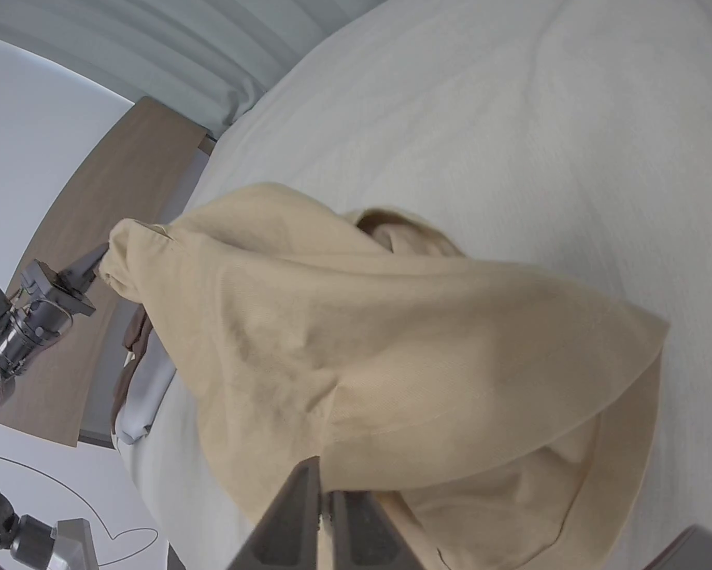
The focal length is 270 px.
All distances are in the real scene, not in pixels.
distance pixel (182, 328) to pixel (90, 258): 218 millimeters
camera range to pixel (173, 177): 1010 millimeters
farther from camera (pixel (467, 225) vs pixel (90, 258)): Pixel (90, 258)
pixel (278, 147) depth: 460 millimeters
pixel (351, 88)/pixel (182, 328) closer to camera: Pixel (182, 328)
